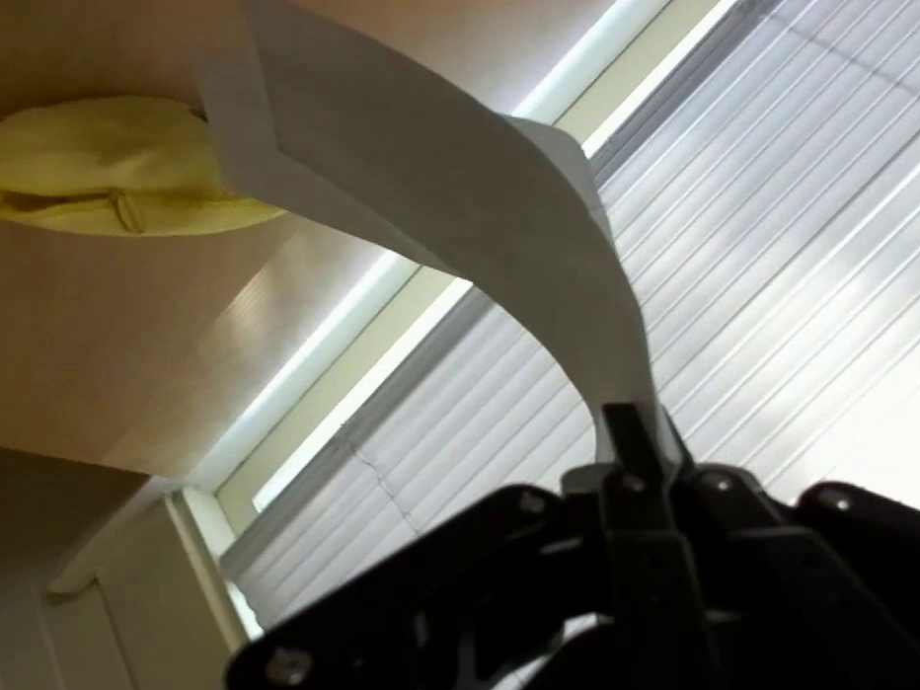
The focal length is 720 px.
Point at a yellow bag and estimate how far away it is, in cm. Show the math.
Pixel: (94, 166)
Edges: (84, 100), (84, 233)
Size in pixels = 233 - 100 = 133 px
True size ≈ 7.9 cm
Depth = focal length × true size / size in pixels = 720 × 7.9 / 133 = 42.8 cm
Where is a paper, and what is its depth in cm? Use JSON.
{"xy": [515, 213], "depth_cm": 17.2}
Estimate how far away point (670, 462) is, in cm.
13.7
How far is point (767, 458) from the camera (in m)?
0.530
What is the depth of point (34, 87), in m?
0.415
